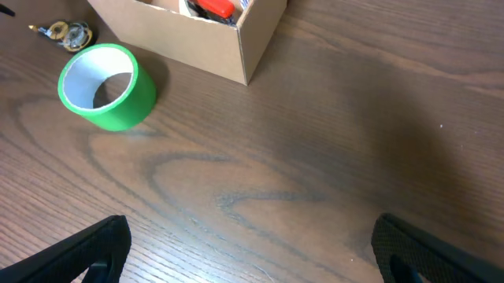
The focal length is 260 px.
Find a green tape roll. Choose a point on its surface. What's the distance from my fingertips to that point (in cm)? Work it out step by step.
Where the fingertips would meet: pixel (249, 234), depth ≈ 9.5 cm
Green tape roll: pixel (105, 60), depth ≈ 30.3 cm
Forward = object depth - fingertip depth = 30.3 - 9.5 = 20.8 cm
Right of the fingertips ≈ -17.2 cm
Down from the fingertips ≈ -13.1 cm
Distance = √(forward² + right² + down²) = √(20.8² + (-17.2)² + (-13.1)²) = 30.0 cm
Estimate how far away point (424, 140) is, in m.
0.281
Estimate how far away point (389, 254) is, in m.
0.084
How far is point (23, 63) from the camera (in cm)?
34.6
